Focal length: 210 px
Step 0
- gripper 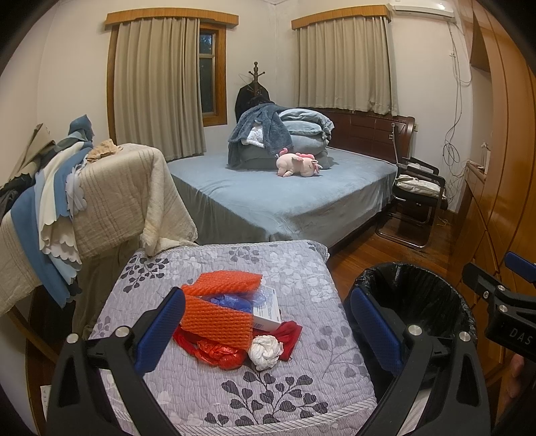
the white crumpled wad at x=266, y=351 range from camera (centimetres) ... 28.8
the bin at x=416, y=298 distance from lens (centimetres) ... 44.9
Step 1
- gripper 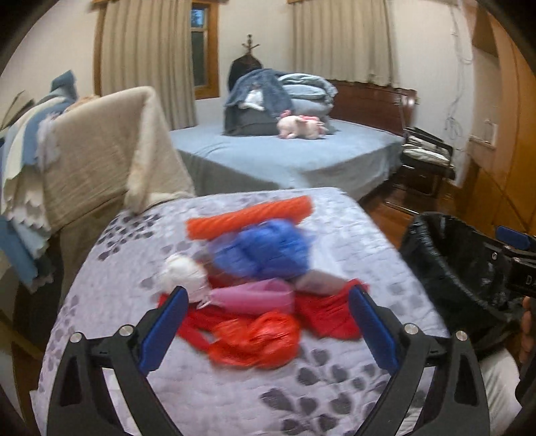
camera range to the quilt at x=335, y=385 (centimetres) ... 14.8
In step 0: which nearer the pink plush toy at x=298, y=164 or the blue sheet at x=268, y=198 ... blue sheet
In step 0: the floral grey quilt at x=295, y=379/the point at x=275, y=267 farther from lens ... point at x=275, y=267
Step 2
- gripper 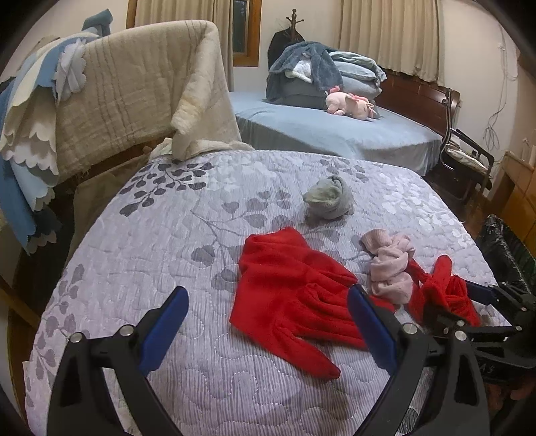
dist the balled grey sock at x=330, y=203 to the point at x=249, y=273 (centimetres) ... 10.9
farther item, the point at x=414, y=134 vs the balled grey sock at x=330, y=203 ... point at x=414, y=134
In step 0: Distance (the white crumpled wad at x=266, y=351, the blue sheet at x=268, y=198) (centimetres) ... 78.0
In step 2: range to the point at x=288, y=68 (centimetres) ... 101.0
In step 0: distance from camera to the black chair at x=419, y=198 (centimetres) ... 119.5
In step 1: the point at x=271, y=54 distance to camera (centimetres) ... 227.9
